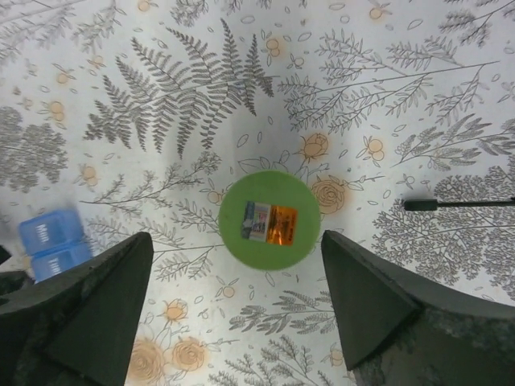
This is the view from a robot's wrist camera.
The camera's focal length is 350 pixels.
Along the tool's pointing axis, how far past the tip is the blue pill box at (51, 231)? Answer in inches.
2.7 in
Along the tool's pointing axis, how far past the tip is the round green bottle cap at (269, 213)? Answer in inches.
0.8 in
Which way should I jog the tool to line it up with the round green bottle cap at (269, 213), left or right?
right
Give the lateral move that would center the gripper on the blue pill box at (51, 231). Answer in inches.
left 5.7 in
